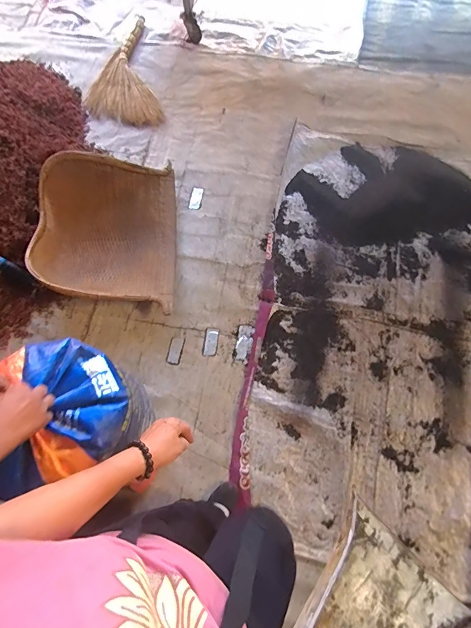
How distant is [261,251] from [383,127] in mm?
875

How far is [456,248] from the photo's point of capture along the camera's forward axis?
1.486m

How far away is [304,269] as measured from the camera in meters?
1.478

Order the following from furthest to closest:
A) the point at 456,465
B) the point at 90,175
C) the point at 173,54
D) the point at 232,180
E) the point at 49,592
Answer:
the point at 173,54 → the point at 232,180 → the point at 90,175 → the point at 456,465 → the point at 49,592

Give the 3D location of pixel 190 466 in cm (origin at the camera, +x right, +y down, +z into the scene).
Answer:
(-15.6, 53.4, 123.2)

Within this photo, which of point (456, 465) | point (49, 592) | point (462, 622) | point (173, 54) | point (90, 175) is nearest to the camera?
point (49, 592)

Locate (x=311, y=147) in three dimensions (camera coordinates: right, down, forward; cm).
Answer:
(35.5, -78.0, 165.1)

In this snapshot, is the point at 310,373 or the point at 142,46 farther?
the point at 142,46

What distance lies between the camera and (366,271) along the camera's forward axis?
146.9cm

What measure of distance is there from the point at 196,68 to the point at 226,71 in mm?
157

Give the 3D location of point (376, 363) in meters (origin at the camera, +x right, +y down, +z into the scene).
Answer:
(0.535, 0.187, 1.340)

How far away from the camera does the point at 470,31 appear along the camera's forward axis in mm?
1843

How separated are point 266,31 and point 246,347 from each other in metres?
1.702

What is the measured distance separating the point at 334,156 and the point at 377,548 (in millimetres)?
1577

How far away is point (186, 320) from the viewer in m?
1.402

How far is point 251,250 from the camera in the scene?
1.512m

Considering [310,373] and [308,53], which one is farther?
[308,53]

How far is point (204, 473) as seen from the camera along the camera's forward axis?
123.0 cm

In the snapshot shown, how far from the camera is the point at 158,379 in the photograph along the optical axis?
1.334m

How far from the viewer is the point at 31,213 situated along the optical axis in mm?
1422

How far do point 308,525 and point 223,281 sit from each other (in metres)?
0.932

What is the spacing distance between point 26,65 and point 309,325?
1.796m

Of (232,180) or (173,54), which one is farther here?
(173,54)
